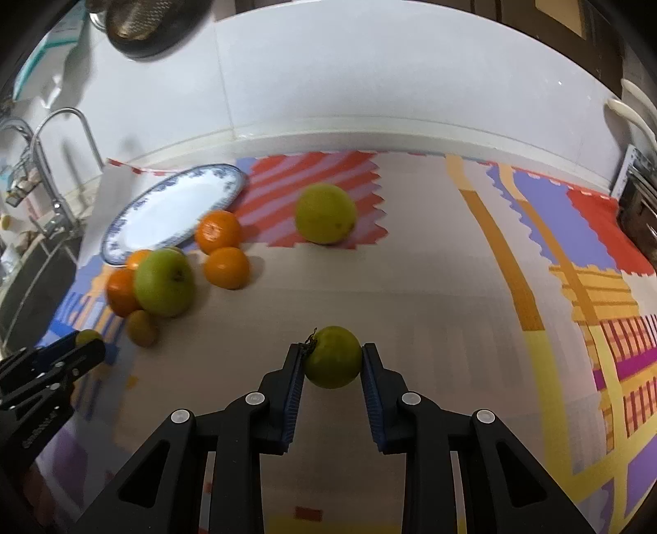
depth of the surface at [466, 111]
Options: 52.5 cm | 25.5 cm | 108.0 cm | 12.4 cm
25.5 cm

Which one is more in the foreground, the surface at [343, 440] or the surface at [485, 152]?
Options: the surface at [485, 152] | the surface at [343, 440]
the surface at [343, 440]

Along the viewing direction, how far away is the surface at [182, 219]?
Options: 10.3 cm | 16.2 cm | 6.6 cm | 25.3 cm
25.3 cm

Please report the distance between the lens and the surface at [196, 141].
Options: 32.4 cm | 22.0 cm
32.4 cm

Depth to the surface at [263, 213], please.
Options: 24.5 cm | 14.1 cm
24.5 cm

